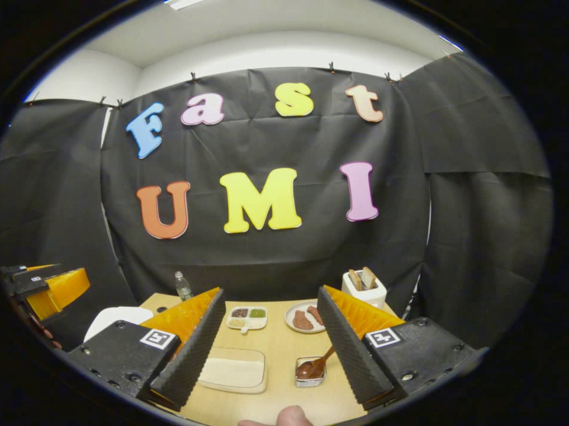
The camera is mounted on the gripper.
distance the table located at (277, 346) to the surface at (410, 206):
93.5 centimeters
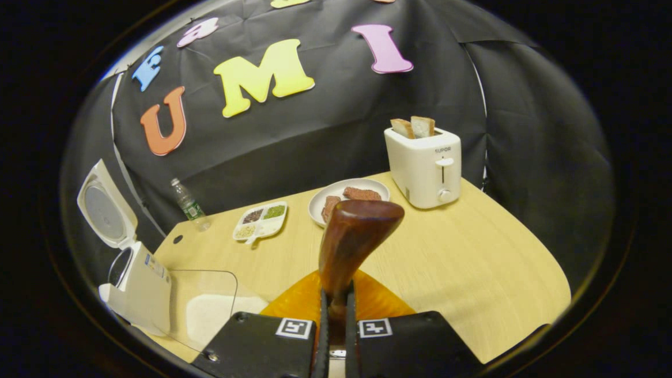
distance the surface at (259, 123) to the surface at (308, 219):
41.3 centimeters
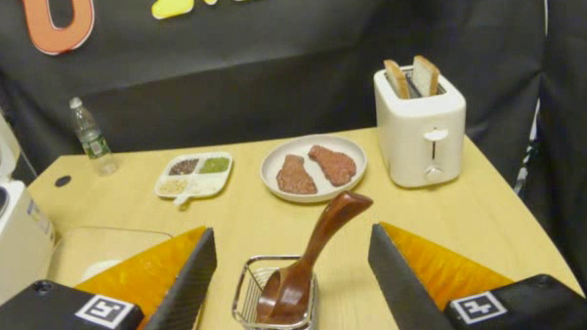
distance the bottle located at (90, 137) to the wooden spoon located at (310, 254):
61.6 centimeters
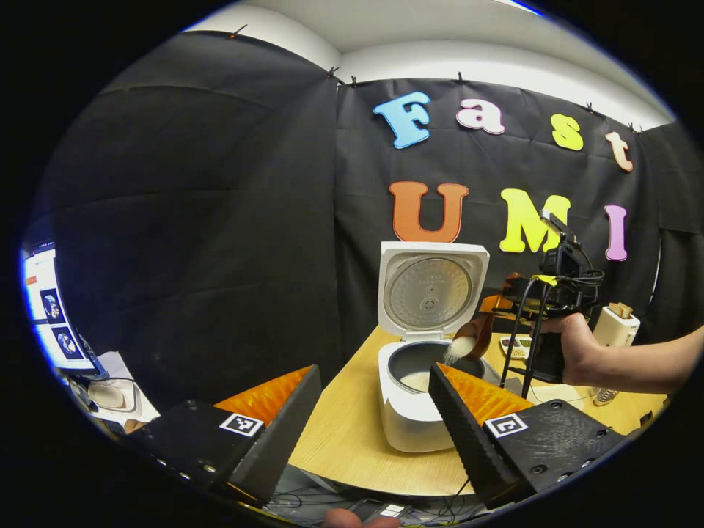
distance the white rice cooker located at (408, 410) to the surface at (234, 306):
61.7 centimeters
